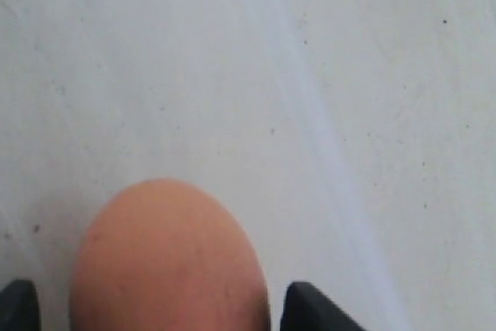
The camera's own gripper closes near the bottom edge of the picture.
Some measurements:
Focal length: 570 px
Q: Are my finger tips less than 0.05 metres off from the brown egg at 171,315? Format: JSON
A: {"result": true}
